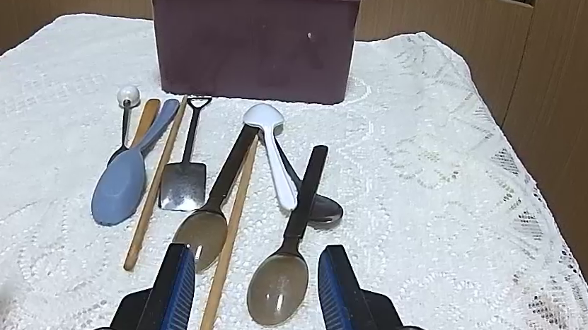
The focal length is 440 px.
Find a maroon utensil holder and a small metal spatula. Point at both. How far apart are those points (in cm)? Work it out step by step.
Maroon utensil holder: at (263, 34), depth ≈ 37.5 cm
Small metal spatula: at (185, 178), depth ≈ 30.9 cm
Difference in the image plane ≈ 13.3 cm
Depth difference = 37.5 - 30.9 = 6.6 cm
Straight-line distance = sqrt(difference in the image plane^2 + depth difference^2) = sqrt(13.3^2 + 6.6^2) = 14.8 cm
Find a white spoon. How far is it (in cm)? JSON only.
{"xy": [259, 114], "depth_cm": 37.4}
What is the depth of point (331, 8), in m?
0.354
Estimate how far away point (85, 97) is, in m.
0.420
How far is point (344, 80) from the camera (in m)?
0.397
